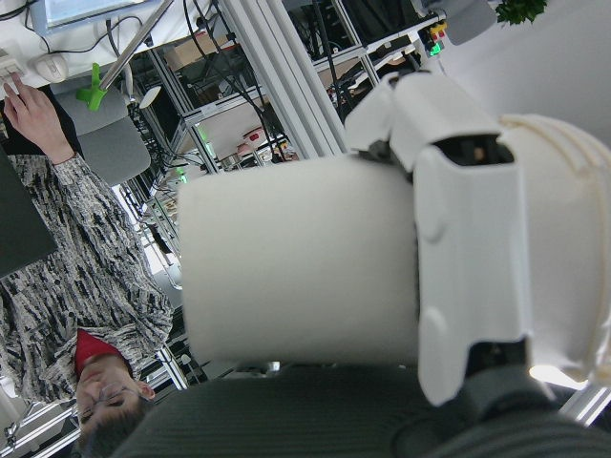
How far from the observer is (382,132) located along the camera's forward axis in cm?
10.8

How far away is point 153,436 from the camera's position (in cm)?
9.3

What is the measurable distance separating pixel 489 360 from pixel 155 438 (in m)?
0.069

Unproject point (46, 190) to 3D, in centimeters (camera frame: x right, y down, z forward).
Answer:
(-60.8, -9.8, 103.1)

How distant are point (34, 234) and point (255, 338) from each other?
0.543m

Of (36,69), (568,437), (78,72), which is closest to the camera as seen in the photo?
(568,437)

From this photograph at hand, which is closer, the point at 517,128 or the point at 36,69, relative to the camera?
the point at 517,128

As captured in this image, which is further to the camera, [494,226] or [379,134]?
[379,134]

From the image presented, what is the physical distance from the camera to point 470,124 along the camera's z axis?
90 mm

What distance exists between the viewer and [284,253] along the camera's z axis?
0.107m

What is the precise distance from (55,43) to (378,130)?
0.993 m

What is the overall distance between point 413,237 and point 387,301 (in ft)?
0.055

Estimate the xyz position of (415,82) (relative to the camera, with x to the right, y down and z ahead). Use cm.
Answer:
(2.6, -3.6, 10.6)

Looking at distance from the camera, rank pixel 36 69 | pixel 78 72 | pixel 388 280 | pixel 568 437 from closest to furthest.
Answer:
pixel 568 437
pixel 388 280
pixel 36 69
pixel 78 72

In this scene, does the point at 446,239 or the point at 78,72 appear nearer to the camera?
the point at 446,239

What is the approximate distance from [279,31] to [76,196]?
2.413 feet

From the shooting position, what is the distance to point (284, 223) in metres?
0.109

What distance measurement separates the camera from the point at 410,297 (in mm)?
106

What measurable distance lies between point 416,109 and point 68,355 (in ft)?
3.851

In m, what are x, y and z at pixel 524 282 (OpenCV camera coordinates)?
(0.039, 0.009, 0.080)

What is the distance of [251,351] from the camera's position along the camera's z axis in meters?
0.117

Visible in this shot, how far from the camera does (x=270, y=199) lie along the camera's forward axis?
0.113 meters

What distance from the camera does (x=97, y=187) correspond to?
1.080 meters
